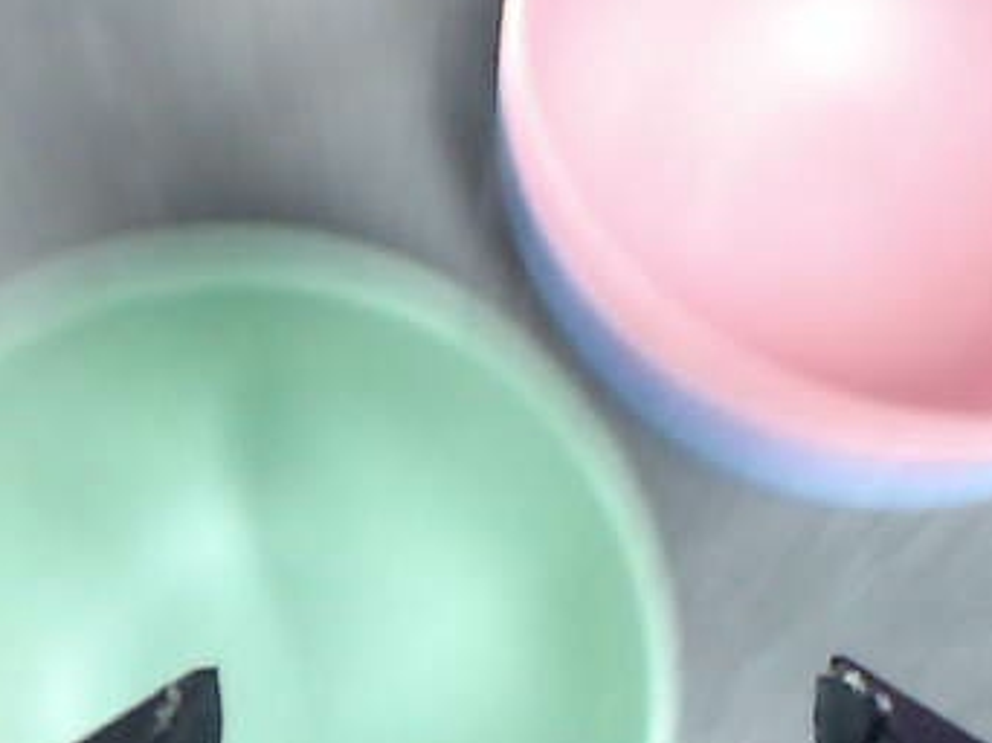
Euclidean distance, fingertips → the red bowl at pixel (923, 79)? 22.5 centimetres
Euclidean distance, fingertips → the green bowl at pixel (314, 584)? 16.1 centimetres
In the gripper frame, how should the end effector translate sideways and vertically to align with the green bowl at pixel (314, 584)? 4.6 centimetres to the left / 5.8 centimetres down
